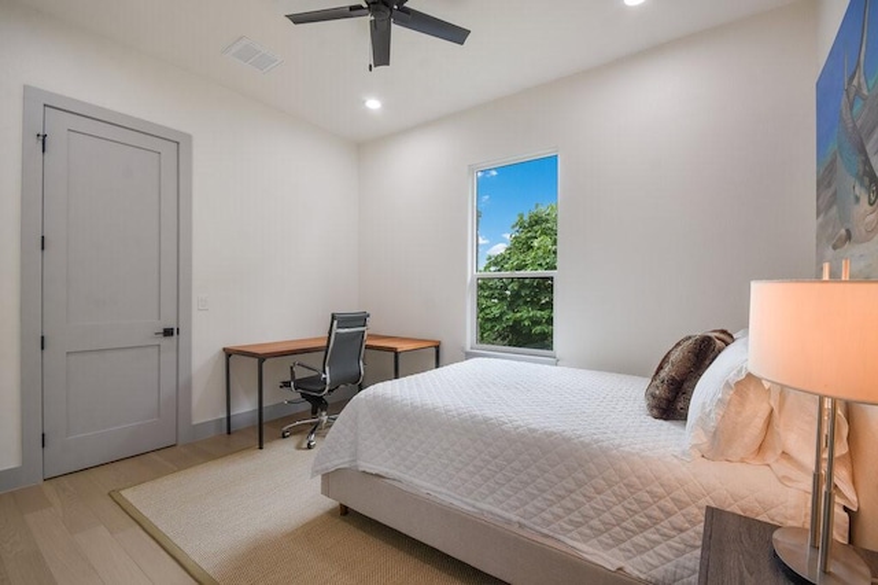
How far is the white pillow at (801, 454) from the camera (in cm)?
123.6
